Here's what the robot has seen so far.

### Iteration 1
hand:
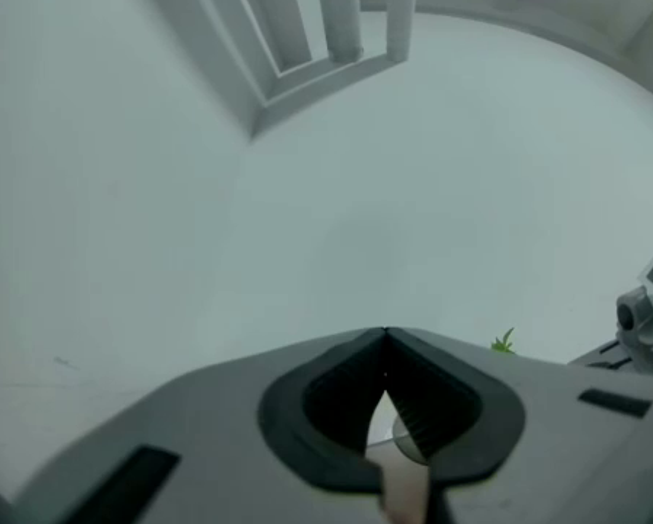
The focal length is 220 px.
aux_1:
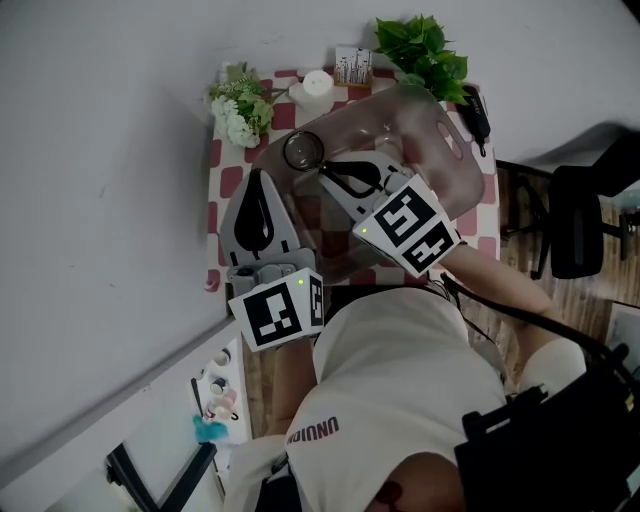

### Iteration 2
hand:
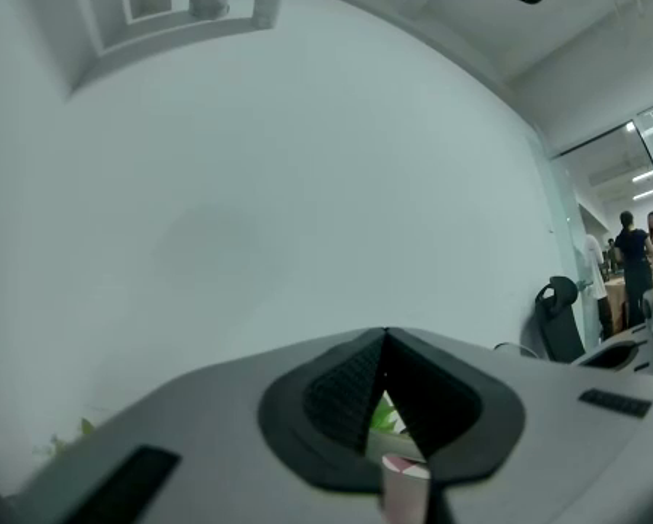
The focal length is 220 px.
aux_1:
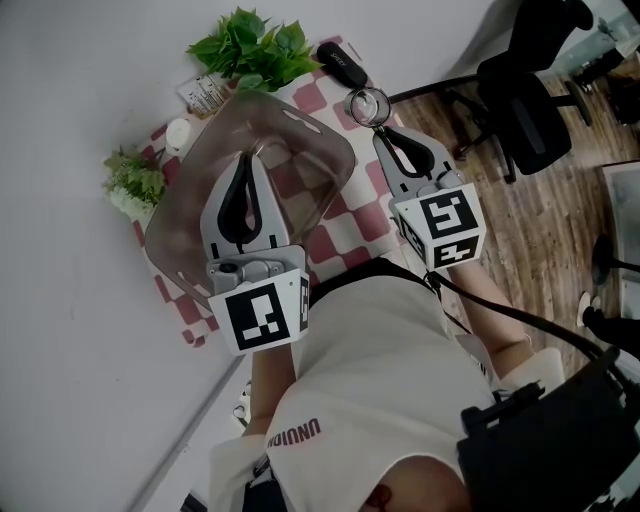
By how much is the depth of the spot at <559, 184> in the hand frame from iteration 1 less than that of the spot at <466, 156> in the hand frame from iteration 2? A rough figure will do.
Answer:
0.33 metres.
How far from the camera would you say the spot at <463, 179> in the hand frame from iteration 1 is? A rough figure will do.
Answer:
Approximately 0.48 metres.
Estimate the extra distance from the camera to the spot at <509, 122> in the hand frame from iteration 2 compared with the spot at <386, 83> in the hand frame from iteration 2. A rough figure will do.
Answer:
Approximately 0.37 metres.
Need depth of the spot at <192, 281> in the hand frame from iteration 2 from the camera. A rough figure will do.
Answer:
Approximately 0.40 metres.
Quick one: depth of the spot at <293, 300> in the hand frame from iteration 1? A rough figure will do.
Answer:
Approximately 0.54 metres.
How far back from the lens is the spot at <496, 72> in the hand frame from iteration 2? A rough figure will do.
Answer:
Approximately 1.22 metres.
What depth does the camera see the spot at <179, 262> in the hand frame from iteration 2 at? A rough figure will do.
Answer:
Approximately 0.40 metres.
